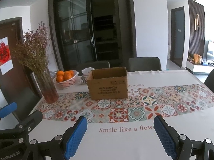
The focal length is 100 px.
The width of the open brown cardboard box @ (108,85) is 9 inches.
